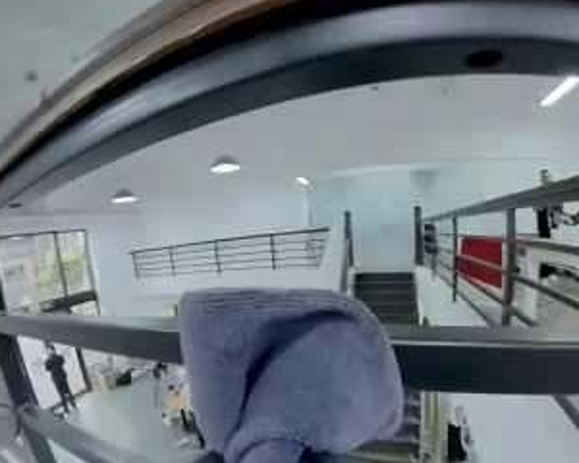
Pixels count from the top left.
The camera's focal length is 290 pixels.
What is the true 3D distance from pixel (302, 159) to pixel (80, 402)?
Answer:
approximately 8.37 metres
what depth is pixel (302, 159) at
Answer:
approximately 6.68 metres
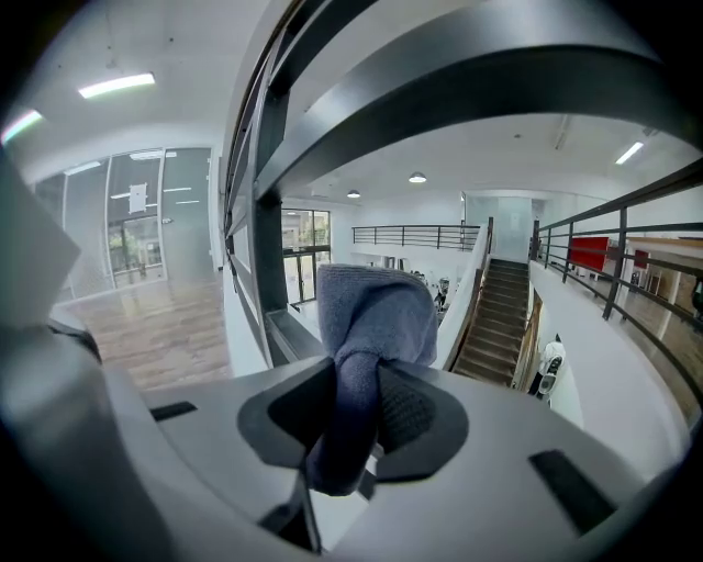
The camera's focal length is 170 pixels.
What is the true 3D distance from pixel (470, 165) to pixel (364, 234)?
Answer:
approximately 5.69 metres
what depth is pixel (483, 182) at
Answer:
approximately 4.17 metres
